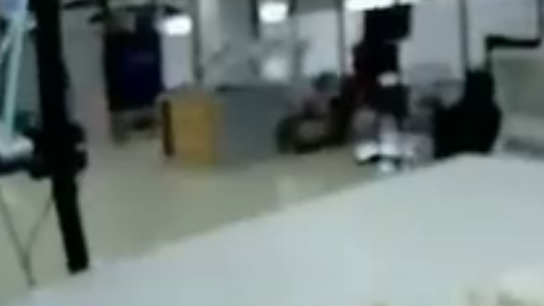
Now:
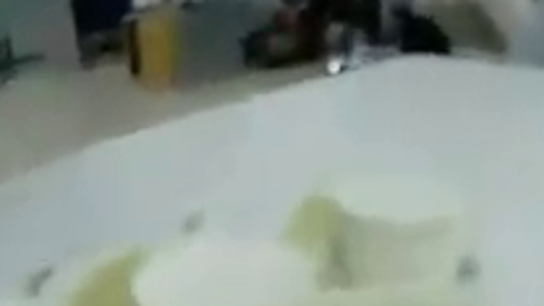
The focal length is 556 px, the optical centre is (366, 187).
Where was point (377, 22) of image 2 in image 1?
[406, 111]
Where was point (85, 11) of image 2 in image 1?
[116, 88]
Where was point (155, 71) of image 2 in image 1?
[191, 152]
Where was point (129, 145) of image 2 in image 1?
[234, 235]
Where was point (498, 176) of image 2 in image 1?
out of view
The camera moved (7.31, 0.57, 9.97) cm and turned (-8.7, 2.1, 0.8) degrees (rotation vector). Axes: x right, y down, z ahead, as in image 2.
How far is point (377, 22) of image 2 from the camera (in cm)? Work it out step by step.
Same point in image 1: (406, 111)
Lens distortion: small
With the camera's turn undone = (406, 111) rotated by (8.7, -2.1, -0.8) degrees = (385, 22)
Parallax in x = 385 - 377 = 8 px, too small to triangulate
Estimated depth ≈ 497.7 cm
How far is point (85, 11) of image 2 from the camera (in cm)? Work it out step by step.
Same point in image 1: (116, 88)
Lens distortion: too large to triangulate
Estimated depth ≈ 508.5 cm
